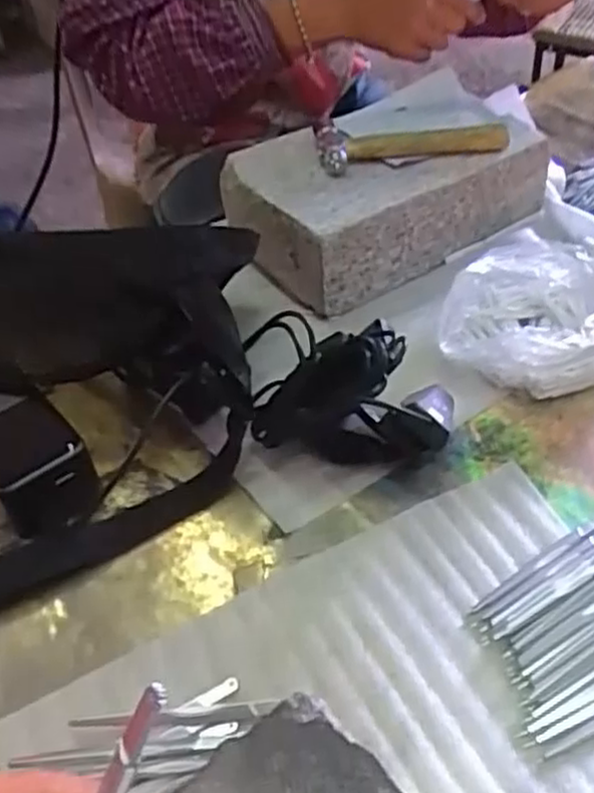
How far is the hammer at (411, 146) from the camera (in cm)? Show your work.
Edges: (316, 146), (508, 146)
Actual size across the line of sight: about 15.2 cm
Apparent size = 508 - 316 = 192 px
Focal length: about 750 px
Depth = focal length * actual size / apparent size = 750 * 15.2 / 192 = 59.4 cm
